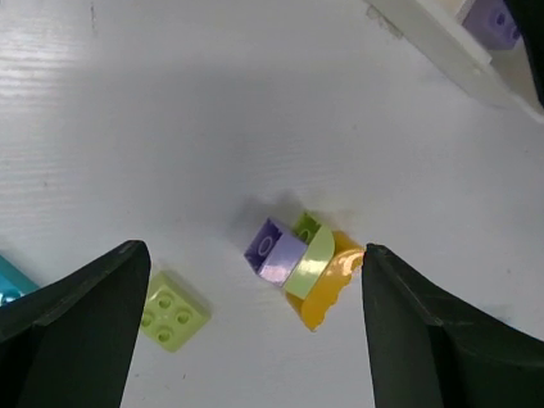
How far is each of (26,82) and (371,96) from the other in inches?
8.02

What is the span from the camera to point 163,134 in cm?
29.1

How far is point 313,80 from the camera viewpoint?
1.017 feet

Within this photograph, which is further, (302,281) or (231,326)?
(231,326)

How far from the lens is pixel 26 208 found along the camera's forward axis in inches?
11.01

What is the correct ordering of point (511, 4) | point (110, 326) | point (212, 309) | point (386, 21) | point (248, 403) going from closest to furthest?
1. point (110, 326)
2. point (511, 4)
3. point (386, 21)
4. point (212, 309)
5. point (248, 403)

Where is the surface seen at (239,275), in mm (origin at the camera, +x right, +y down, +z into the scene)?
(-22, 47, 334)

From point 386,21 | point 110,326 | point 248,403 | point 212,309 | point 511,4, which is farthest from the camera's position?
point 248,403

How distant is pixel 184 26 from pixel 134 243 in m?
0.174

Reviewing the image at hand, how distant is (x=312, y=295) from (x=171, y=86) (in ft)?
0.503

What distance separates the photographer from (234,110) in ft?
0.985

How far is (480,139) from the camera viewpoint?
0.361 m

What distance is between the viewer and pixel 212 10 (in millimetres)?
280

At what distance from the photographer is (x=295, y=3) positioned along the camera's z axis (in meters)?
0.292

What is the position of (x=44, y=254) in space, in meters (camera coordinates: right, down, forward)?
(-0.132, 0.029, 0.290)

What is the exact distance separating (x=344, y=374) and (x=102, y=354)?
30.6cm

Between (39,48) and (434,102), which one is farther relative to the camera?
(434,102)

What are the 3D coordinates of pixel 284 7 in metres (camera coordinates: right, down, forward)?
(0.007, -0.114, 0.291)

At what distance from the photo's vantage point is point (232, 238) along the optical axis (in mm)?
325

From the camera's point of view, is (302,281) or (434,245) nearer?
(302,281)

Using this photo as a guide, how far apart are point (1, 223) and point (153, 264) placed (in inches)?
3.49

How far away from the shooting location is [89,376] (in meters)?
0.105

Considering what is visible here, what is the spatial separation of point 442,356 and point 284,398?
1.072 ft
